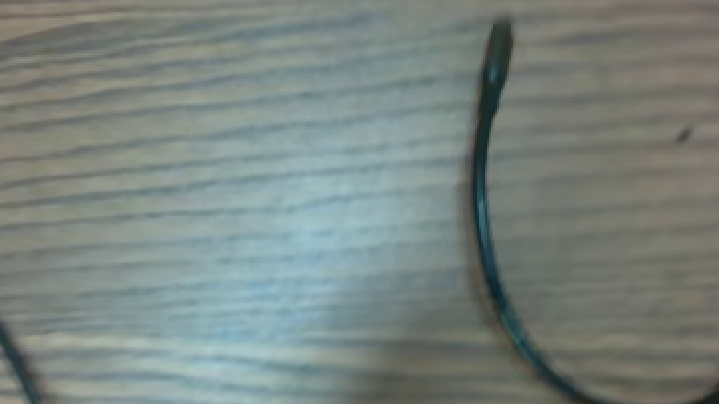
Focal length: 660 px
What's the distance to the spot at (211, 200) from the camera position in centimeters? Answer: 24.3cm
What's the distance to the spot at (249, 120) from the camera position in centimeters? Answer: 24.8cm
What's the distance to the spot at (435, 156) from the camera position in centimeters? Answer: 24.7cm
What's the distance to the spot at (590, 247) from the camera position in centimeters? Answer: 24.4cm
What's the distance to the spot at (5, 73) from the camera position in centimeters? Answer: 24.8cm
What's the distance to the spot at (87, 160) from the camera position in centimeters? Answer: 24.4cm
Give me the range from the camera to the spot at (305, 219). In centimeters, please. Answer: 24.3cm
